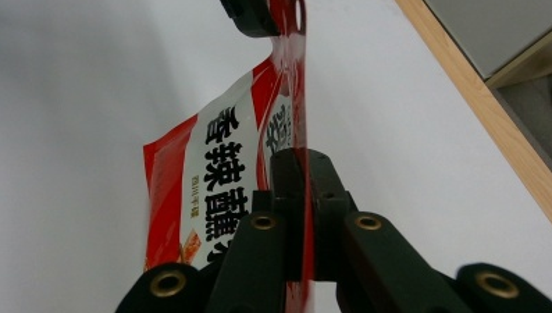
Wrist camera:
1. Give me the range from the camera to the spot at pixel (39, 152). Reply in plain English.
The camera sees the spot at pixel (39, 152) at a depth of 0.235 metres.
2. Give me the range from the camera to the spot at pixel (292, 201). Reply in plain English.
The camera sees the spot at pixel (292, 201) at a depth of 0.080 metres.
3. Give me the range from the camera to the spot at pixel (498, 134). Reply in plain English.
The camera sees the spot at pixel (498, 134) at a depth of 0.402 metres.
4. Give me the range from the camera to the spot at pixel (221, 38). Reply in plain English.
The camera sees the spot at pixel (221, 38) at a depth of 0.333 metres.
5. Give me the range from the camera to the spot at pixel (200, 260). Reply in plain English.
The camera sees the spot at pixel (200, 260) at a depth of 0.157 metres.
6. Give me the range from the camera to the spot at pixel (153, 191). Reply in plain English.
The camera sees the spot at pixel (153, 191) at a depth of 0.230 metres.
